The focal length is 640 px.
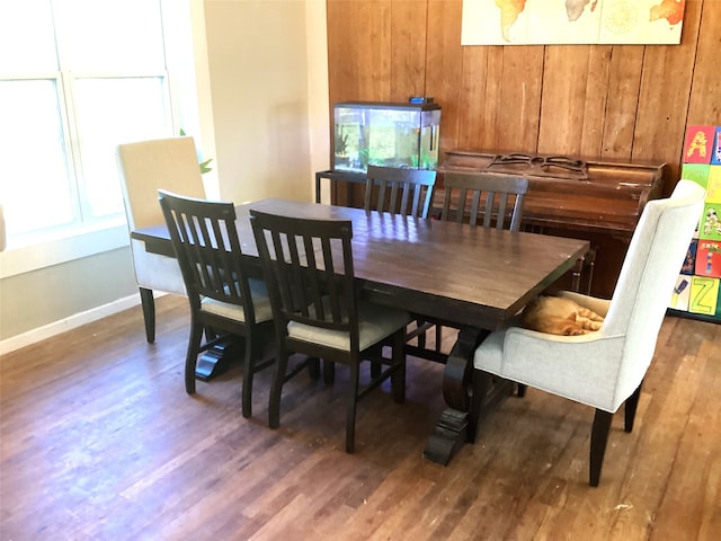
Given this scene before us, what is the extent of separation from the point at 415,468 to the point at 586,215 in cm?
184

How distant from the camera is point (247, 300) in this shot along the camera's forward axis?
2.57 meters

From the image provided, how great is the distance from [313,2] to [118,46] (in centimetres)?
154

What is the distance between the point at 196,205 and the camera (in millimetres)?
2447

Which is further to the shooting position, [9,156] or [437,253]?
[9,156]

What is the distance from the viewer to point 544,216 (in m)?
3.60

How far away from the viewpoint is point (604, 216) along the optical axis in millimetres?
3420

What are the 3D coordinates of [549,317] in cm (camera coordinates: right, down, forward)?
(70, 17, 235)

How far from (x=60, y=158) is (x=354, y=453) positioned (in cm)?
244

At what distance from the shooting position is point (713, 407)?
2777 mm

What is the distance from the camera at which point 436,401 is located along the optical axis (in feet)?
9.25

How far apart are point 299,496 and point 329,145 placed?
3.27m

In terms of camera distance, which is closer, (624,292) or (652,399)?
(624,292)

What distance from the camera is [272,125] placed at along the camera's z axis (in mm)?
4629

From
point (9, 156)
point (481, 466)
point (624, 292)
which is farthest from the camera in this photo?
point (9, 156)

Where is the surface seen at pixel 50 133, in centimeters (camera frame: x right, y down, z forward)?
(-173, -76, 354)

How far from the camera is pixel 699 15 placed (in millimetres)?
3441

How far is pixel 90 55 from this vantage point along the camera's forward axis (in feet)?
12.0

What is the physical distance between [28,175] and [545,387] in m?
2.92

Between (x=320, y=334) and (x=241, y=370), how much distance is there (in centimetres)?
84

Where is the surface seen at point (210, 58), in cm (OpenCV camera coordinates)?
(-96, -135, 405)

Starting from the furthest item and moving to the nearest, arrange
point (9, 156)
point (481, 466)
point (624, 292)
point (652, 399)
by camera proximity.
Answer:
point (9, 156), point (652, 399), point (481, 466), point (624, 292)

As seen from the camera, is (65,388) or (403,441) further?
(65,388)
